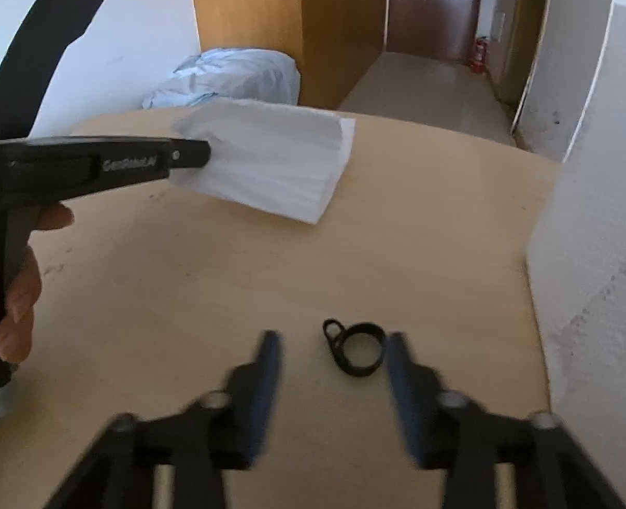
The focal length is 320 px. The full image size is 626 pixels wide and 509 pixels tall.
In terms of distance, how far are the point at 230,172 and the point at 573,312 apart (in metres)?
0.209

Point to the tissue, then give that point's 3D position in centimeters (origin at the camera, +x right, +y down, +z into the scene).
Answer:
[275,164], at (-2.4, -5.6, 19.3)

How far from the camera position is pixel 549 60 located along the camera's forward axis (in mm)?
1134

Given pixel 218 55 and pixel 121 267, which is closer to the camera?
pixel 121 267

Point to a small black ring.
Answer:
(356, 348)

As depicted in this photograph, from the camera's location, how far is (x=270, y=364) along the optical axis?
94mm

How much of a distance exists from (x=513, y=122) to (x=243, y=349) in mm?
2309

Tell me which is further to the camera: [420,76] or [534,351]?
[420,76]

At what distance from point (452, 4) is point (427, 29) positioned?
447mm

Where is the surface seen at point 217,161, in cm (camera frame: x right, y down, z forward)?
(-6.1, -5.9, 19.1)

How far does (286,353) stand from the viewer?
14.5 centimetres

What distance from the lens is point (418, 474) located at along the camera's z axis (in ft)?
0.336

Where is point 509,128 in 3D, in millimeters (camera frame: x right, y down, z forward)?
(1392, -916, 1838)

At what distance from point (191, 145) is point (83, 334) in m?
0.132

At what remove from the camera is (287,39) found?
122.1cm

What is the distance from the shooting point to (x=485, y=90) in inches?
92.56

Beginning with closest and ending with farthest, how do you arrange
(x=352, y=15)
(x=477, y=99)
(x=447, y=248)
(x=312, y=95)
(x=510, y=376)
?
1. (x=510, y=376)
2. (x=447, y=248)
3. (x=312, y=95)
4. (x=352, y=15)
5. (x=477, y=99)

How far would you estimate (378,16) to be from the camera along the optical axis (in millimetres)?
2483

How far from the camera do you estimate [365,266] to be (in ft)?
0.579
